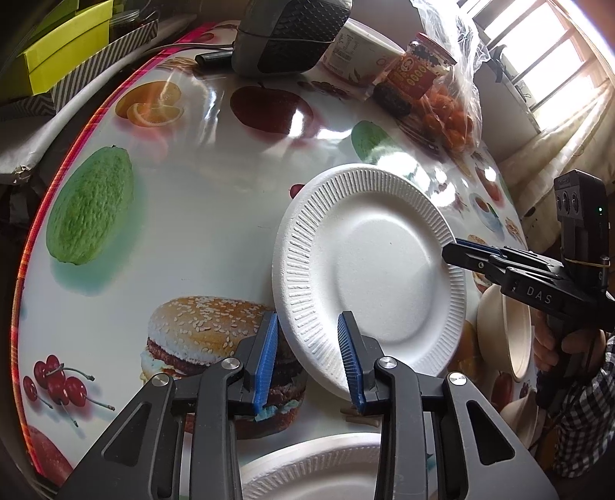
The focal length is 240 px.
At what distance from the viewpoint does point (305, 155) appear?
0.182 metres

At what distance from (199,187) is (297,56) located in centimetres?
18.2

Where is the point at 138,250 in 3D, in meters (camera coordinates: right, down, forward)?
(-0.097, -0.004, 0.112)

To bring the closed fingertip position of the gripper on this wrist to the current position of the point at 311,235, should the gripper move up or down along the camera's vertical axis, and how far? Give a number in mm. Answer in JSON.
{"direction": "up", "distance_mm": 48}

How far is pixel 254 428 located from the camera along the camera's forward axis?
0.346ft

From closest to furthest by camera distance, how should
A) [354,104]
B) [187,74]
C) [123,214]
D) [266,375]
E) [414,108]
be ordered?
[266,375] → [123,214] → [187,74] → [354,104] → [414,108]

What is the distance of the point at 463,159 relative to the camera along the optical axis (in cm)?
34.6

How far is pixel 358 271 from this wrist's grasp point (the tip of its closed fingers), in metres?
0.050

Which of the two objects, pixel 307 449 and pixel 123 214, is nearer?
pixel 307 449

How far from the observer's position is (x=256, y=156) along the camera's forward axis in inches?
6.43

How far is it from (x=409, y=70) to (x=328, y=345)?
330 mm

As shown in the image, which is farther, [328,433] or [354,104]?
[354,104]

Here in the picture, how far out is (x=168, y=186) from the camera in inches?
5.14

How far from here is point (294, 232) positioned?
132 mm

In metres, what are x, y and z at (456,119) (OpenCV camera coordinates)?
(0.245, -0.226, 0.278)

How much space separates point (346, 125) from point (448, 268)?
17.6 cm

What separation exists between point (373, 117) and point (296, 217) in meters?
0.214

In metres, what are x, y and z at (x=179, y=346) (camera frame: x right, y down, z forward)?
(-0.067, 0.047, 0.107)

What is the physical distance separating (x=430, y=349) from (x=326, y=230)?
12.2 centimetres

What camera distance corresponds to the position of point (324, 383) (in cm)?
11.7

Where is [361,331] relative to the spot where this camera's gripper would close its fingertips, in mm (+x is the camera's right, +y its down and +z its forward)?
(36, 13, 15)

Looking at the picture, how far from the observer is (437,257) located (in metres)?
0.184

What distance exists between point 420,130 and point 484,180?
0.636 ft

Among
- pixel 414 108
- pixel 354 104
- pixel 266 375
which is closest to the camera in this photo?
pixel 266 375

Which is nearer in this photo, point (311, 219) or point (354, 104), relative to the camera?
point (311, 219)

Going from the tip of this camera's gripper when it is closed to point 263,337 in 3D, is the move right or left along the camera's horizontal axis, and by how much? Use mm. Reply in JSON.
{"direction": "left", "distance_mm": 18}

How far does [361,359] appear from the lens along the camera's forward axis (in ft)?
0.260
